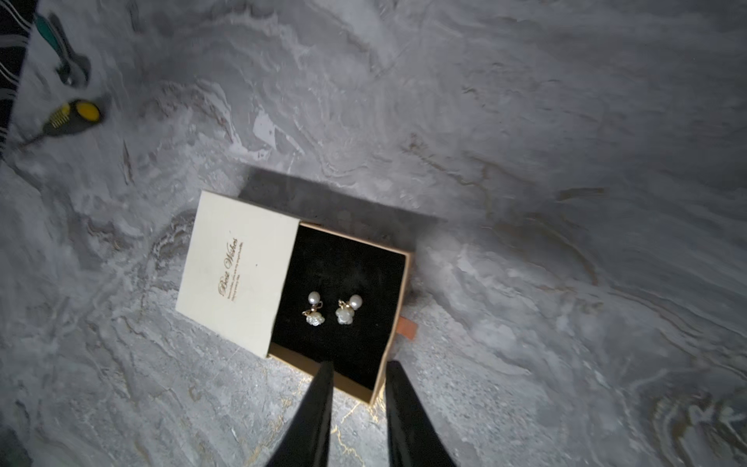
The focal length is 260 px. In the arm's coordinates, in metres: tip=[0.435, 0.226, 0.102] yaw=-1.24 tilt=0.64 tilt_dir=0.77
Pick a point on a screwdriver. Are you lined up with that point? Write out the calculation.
Screwdriver: at (75, 117)
Where the gripper would land if it went straight down: (396, 330)
Error right in the image ≈ -0.354 m
Error up in the image ≈ 0.181 m
Image right, in the arm's axes = (cos(yaw), sin(yaw)) = (cos(-1.24), sin(-1.24)) = (0.325, -0.946)
Image up, in the arm's axes = (-sin(yaw), cos(yaw)) = (0.946, 0.325)
Move = error right × image right + error up × image up = -0.354 × (0.325, -0.946) + 0.181 × (0.946, 0.325) = (0.056, 0.394) m
Target = tip + move = (0.435, 0.226) + (0.056, 0.394) = (0.491, 0.620) m
Length of the move = √(0.056² + 0.394²) = 0.398 m
Lined up (within 0.02 m)? 0.398 ≥ 0.02, so no
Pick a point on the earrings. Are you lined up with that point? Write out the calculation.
Earrings: at (345, 313)
Where the gripper would land if it went straight down: (396, 330)
Error right in the image ≈ -0.033 m
Error up in the image ≈ 0.008 m
Image right, in the arm's axes = (cos(yaw), sin(yaw)) = (cos(-1.24), sin(-1.24)) = (0.325, -0.946)
Image up, in the arm's axes = (-sin(yaw), cos(yaw)) = (0.946, 0.325)
Move = error right × image right + error up × image up = -0.033 × (0.325, -0.946) + 0.008 × (0.946, 0.325) = (-0.003, 0.034) m
Target = tip + move = (0.435, 0.226) + (-0.003, 0.034) = (0.432, 0.260) m
Length of the move = √((-0.003)² + 0.034²) = 0.034 m
Lined up (within 0.02 m)? 0.034 ≥ 0.02, so no
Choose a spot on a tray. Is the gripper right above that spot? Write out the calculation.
Tray: at (397, 290)
Where the gripper would land if it went straight down: (396, 330)
Error right in the image ≈ 0.000 m
Error up in the image ≈ 0.022 m
Image right, in the arm's axes = (cos(yaw), sin(yaw)) = (cos(-1.24), sin(-1.24)) = (0.325, -0.946)
Image up, in the arm's axes = (-sin(yaw), cos(yaw)) = (0.946, 0.325)
Move = error right × image right + error up × image up = 0.000 × (0.325, -0.946) + 0.022 × (0.946, 0.325) = (0.021, 0.007) m
Target = tip + move = (0.435, 0.226) + (0.021, 0.007) = (0.456, 0.233) m
Length of the move = √(0.021² + 0.007²) = 0.022 m
Lined up (within 0.02 m)? 0.022 ≥ 0.02, so no
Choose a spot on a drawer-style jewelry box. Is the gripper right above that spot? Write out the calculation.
Drawer-style jewelry box: at (241, 263)
Where the gripper would land if it went straight down: (396, 330)
Error right in the image ≈ -0.108 m
Error up in the image ≈ 0.037 m
Image right, in the arm's axes = (cos(yaw), sin(yaw)) = (cos(-1.24), sin(-1.24)) = (0.325, -0.946)
Image up, in the arm's axes = (-sin(yaw), cos(yaw)) = (0.946, 0.325)
Move = error right × image right + error up × image up = -0.108 × (0.325, -0.946) + 0.037 × (0.946, 0.325) = (0.000, 0.114) m
Target = tip + move = (0.435, 0.226) + (0.000, 0.114) = (0.435, 0.340) m
Length of the move = √(0.000² + 0.114²) = 0.114 m
Lined up (within 0.02 m)? 0.114 ≥ 0.02, so no
